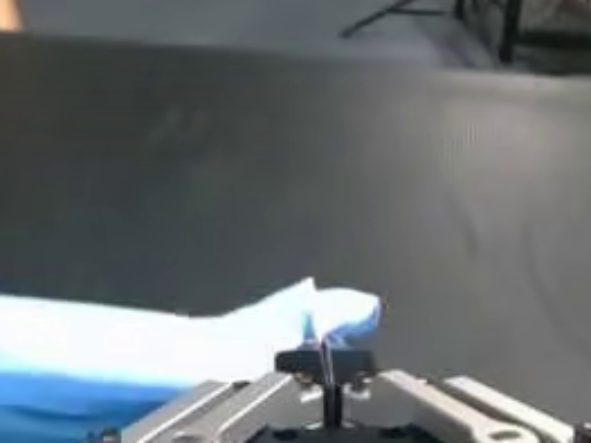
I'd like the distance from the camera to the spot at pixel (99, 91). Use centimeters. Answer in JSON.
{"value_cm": 48.9}
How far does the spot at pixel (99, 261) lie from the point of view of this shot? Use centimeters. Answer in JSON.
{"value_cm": 36.2}
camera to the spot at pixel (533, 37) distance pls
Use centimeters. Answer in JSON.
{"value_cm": 222.0}
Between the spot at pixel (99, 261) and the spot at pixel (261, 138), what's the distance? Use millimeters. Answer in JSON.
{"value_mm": 131}
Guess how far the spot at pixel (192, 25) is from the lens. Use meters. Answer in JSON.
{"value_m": 2.460}
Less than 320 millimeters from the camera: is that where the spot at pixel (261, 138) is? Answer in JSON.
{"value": false}
